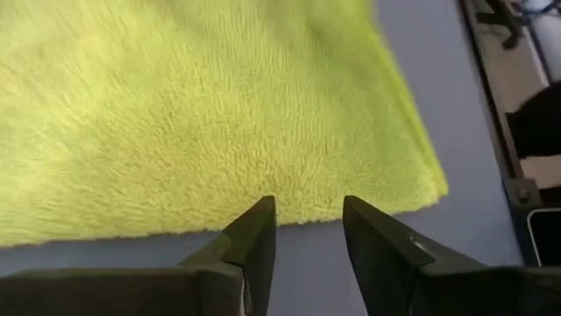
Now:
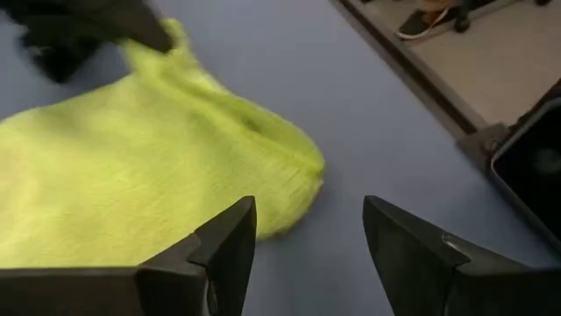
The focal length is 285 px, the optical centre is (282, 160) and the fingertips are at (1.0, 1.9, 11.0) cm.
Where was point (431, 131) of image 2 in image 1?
[490, 165]
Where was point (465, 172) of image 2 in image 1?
[499, 211]
